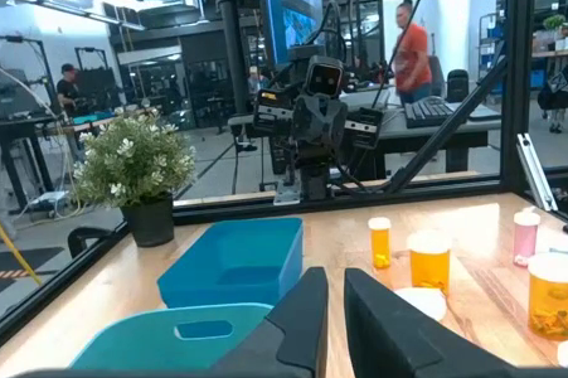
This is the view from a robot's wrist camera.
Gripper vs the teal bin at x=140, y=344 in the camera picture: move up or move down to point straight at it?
down
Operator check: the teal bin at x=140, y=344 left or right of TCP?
left
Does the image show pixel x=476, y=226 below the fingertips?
no
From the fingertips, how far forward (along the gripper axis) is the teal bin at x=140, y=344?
17.1 cm
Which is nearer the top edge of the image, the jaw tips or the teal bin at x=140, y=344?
the jaw tips
